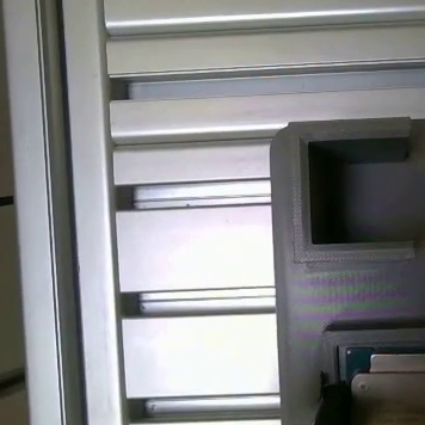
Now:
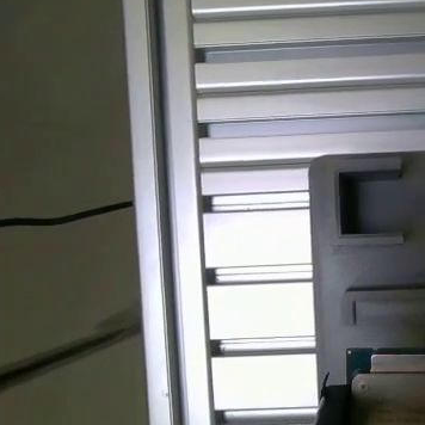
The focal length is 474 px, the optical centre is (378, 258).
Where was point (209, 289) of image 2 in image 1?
[125, 323]
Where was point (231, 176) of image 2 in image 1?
[159, 157]
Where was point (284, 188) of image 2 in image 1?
[238, 174]
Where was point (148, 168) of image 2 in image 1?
[36, 145]
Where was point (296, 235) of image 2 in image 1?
[255, 245]
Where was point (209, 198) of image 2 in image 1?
[129, 190]
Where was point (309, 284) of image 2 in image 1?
[272, 317]
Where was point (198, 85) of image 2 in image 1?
[109, 22]
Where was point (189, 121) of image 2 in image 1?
[96, 75]
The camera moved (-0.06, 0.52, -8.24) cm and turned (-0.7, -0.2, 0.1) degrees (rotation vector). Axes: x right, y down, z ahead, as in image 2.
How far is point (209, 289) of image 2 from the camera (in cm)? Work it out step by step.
Match in image 1: (125, 323)
Lens distortion: small
Without the rotation = (125, 323) rotated by (0.7, 0.2, -0.1) degrees = (128, 317)
Parallax in x = 128 - 209 = -81 px
Pixels from centre = 128 - 378 = -250 px
Depth = (focal length · move right - pixels from centre · move ahead) / parallax = (474 · (-0.06) - (-250) · (-8.24)) / (-81) = (-28.44 - 2060) / (-81) = -2088.44 / (-81) = 25.8 cm
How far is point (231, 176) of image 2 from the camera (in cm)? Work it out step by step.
Match in image 1: (159, 157)
Lens distortion: small
Without the rotation = (159, 157) rotated by (0.7, 0.2, -0.1) degrees = (160, 151)
Parallax in x = 160 - 231 = -71 px
Pixels from centre = 160 - 378 = -218 px
Depth = (focal length · move right - pixels from centre · move ahead) / parallax = (474 · (-0.06) - (-218) · (-8.24)) / (-71) = (-28.44 - 1796.32) / (-71) = -1824.76 / (-71) = 25.7 cm
